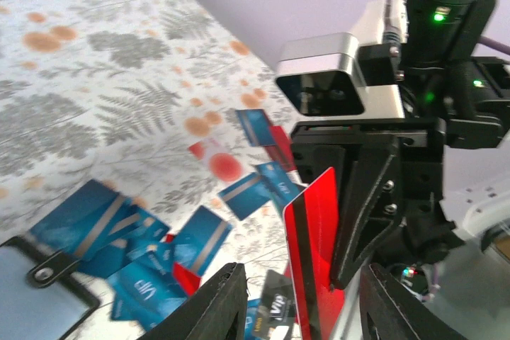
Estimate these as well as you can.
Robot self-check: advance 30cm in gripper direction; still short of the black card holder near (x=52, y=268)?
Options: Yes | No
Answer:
No
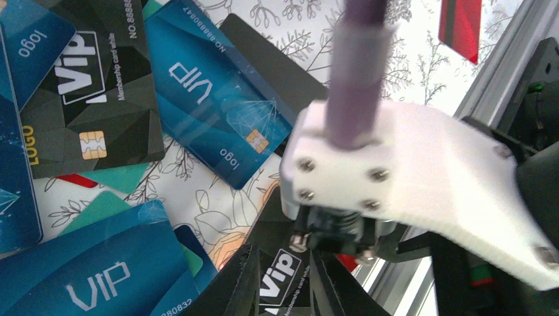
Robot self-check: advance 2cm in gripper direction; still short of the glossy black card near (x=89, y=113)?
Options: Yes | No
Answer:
Yes
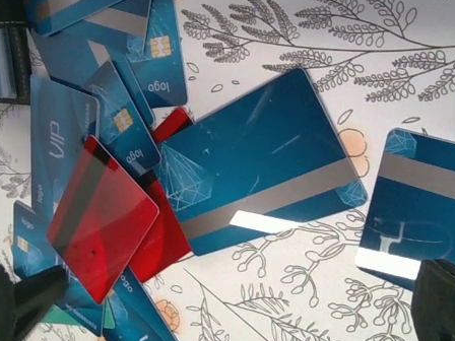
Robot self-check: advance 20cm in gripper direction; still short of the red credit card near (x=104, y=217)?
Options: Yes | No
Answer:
No
